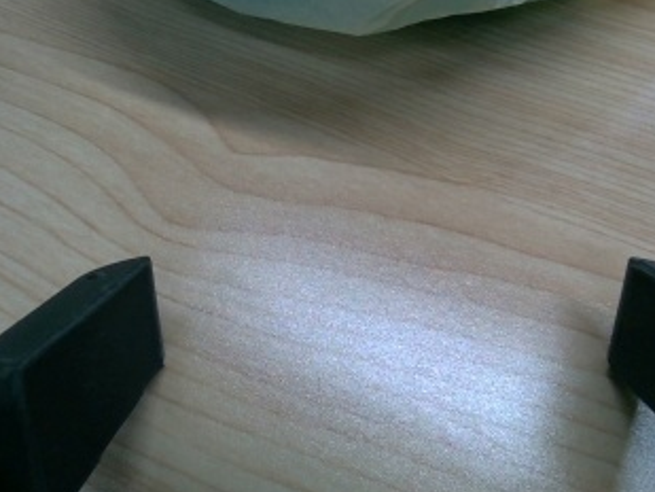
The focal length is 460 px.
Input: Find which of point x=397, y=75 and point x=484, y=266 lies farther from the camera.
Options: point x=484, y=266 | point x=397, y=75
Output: point x=397, y=75
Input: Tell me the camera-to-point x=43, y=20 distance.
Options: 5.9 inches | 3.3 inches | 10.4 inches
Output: 5.9 inches
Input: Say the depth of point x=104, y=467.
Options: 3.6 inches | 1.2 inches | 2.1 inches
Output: 3.6 inches
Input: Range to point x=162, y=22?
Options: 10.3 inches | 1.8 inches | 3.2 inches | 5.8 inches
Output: 5.8 inches
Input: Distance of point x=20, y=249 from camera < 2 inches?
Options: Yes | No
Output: No
